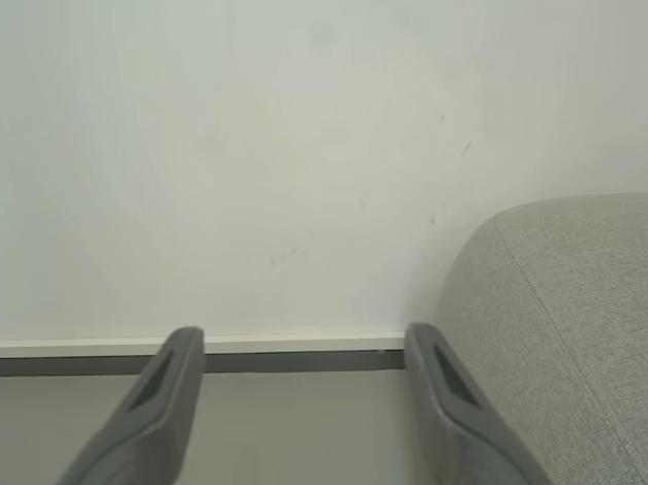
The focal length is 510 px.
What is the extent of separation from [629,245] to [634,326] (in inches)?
3.76

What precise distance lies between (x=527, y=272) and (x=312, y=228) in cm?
29.3

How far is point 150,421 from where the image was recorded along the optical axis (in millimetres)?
78

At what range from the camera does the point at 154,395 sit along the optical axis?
3.36 inches

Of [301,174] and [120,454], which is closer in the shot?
[120,454]

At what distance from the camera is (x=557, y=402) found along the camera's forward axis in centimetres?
30.9

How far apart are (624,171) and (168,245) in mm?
561

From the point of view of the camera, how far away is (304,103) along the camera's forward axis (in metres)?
0.565

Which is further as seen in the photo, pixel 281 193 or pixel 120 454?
pixel 281 193

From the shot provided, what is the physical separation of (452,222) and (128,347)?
18.94 inches

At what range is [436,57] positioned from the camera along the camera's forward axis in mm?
545

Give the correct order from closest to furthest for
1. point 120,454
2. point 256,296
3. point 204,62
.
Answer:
point 120,454 < point 204,62 < point 256,296

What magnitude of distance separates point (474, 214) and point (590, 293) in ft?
0.917

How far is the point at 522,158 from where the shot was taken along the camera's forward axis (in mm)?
594

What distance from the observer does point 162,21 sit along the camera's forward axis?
525mm

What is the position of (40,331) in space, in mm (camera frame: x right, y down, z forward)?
(-405, 128, 703)

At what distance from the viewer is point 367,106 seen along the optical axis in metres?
0.567

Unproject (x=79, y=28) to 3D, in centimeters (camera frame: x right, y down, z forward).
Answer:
(-25.1, -21.9, 52.7)

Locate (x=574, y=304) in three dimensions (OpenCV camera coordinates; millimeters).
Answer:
(177, 45, 355)

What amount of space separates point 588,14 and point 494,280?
30.5 cm

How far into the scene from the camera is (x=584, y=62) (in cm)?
54.7

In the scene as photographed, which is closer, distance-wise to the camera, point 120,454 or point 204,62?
point 120,454

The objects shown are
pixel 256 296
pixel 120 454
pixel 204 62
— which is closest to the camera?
pixel 120 454
